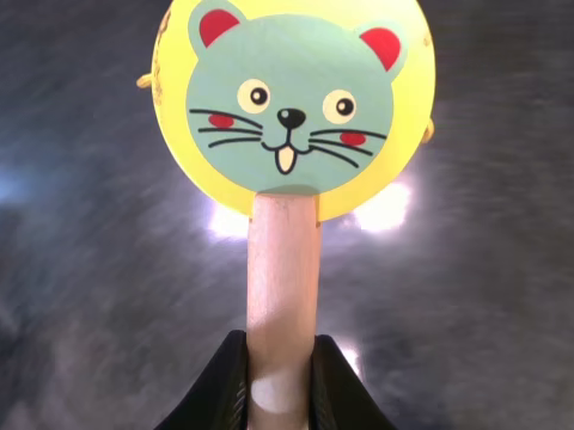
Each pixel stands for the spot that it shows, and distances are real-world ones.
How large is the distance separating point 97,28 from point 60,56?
0.084ft

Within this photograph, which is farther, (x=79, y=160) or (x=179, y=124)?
(x=79, y=160)

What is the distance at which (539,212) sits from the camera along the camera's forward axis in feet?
0.801

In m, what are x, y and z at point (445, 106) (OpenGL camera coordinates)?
(0.088, 0.060, -0.219)

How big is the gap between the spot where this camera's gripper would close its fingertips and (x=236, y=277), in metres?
0.158

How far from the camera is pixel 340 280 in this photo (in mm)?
256

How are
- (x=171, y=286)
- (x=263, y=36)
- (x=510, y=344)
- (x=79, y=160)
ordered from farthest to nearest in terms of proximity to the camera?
1. (x=510, y=344)
2. (x=171, y=286)
3. (x=79, y=160)
4. (x=263, y=36)

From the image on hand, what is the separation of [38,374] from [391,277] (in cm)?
26.1

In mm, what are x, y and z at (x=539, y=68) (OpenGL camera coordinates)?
(137, 80, -213)

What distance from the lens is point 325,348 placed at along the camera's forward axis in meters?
0.090

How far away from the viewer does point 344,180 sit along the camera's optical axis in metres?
0.085

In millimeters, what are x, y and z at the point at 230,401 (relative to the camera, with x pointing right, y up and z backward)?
(-10, -33, -69)

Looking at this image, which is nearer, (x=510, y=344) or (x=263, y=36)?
(x=263, y=36)

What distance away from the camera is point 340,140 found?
0.269 feet

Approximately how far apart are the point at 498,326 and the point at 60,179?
30.1cm

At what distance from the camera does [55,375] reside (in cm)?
28.1

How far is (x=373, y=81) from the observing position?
7.8 cm

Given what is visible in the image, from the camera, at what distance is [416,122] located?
0.264 feet

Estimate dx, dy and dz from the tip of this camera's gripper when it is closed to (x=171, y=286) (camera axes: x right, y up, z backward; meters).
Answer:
(-0.075, -0.015, -0.156)

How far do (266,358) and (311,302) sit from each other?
0.016 metres

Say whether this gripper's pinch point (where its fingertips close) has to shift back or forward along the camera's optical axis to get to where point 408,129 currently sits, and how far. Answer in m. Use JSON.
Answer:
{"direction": "back", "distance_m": 0.018}

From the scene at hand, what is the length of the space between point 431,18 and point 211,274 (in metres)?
0.193

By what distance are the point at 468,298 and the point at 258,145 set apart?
233mm

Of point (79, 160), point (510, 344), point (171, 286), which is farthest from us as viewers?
point (510, 344)

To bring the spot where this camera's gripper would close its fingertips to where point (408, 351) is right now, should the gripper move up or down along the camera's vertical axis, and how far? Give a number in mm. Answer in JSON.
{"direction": "down", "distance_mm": 67}

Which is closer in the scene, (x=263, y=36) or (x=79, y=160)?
(x=263, y=36)

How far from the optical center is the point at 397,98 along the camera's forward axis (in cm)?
7.9
